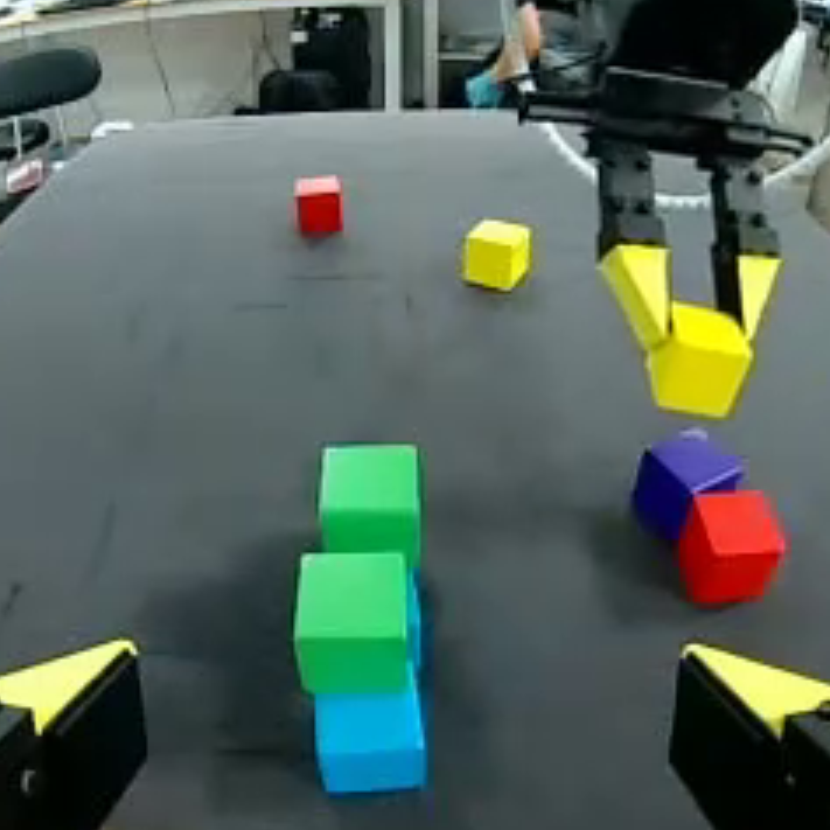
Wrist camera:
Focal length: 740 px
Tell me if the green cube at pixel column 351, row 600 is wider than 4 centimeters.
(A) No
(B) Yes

(A)

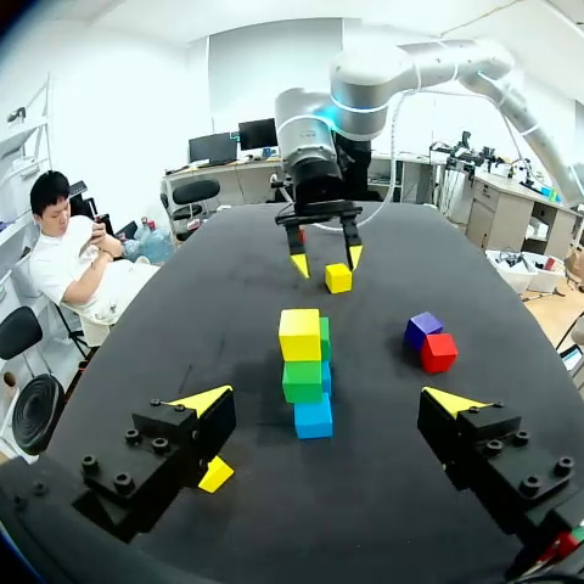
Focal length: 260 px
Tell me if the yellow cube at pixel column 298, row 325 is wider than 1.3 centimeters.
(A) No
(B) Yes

(B)

